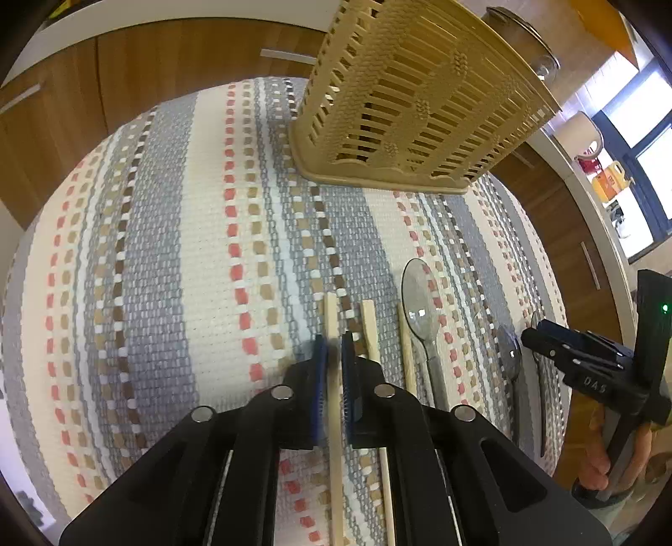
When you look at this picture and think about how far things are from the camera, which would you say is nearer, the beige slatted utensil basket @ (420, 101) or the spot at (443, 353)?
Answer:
the beige slatted utensil basket @ (420, 101)
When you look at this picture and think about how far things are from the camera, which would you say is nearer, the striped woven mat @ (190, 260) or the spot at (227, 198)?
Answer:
the striped woven mat @ (190, 260)
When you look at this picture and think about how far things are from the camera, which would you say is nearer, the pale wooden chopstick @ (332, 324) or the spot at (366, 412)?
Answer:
the spot at (366, 412)
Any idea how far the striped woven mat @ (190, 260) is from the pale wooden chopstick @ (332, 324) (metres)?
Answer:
0.083 m
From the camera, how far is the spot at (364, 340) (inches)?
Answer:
5.5 in
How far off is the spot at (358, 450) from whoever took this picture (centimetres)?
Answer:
11.5 cm
